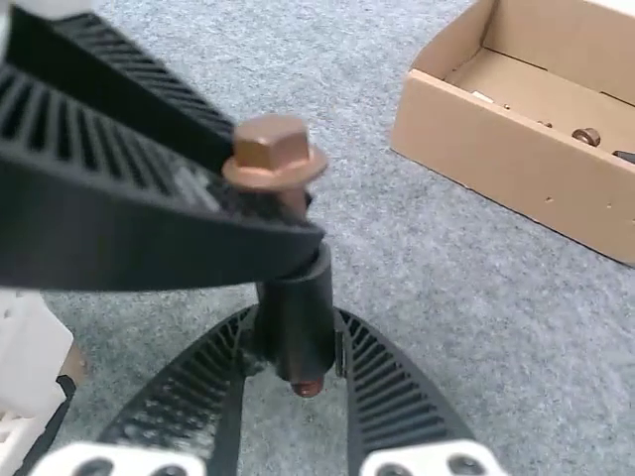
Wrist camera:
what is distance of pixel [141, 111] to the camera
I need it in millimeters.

~93 millimeters

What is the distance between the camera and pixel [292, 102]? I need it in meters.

~0.364 meters

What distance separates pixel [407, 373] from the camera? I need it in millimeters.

~100 millimeters

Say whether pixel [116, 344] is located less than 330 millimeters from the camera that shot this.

Yes

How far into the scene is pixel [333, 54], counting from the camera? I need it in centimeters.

~40.9 centimeters

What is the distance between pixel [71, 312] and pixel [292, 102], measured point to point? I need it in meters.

~0.221 meters

